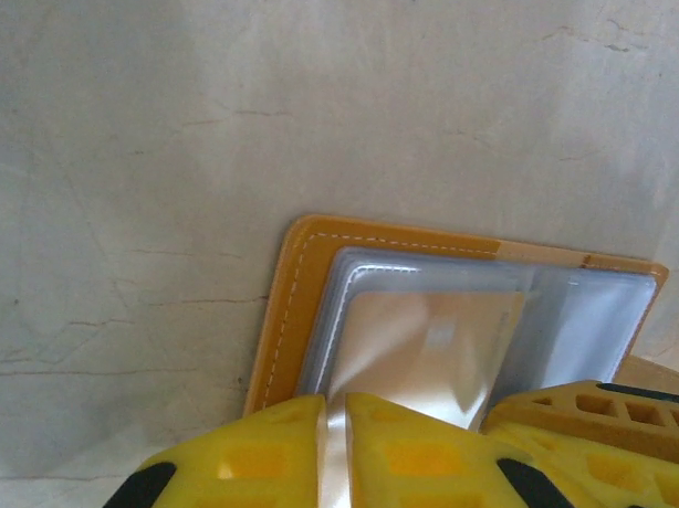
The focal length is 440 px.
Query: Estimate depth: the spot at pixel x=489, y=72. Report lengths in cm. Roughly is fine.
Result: 9 cm
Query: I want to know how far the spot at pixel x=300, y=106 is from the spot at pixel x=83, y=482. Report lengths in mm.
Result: 81 mm
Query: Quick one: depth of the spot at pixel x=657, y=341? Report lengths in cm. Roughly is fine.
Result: 21 cm
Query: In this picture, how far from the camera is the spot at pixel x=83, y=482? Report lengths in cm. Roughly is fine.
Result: 8 cm
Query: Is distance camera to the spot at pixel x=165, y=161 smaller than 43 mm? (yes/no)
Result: no
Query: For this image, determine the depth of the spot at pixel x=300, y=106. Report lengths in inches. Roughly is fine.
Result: 3 in
